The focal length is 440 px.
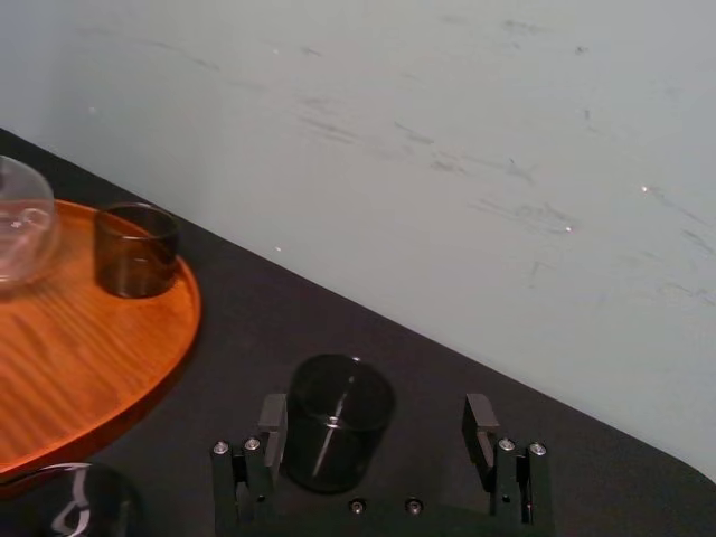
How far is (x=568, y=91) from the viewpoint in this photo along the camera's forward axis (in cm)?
35.1

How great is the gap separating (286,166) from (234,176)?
7.1 cm

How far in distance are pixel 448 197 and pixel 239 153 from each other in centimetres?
23.5

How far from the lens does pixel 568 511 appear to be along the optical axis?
311 mm

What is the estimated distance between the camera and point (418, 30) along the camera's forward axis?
37.8cm

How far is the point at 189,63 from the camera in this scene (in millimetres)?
474

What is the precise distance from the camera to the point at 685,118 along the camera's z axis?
0.329m

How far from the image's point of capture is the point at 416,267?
0.450 m

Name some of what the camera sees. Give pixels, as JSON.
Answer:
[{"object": "glass", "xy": [335, 432]}]

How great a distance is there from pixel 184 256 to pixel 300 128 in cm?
18.1

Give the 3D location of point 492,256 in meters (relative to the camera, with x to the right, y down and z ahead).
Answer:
(0.125, -0.018, 0.417)

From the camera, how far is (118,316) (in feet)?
1.141

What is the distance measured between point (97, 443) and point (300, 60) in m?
0.365

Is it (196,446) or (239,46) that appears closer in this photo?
(196,446)

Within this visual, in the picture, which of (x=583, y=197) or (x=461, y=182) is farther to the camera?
(x=461, y=182)

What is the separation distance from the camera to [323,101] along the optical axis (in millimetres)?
431

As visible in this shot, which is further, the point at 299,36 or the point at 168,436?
the point at 299,36

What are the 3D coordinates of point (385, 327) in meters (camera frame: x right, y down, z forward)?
(0.026, 0.053, 0.454)
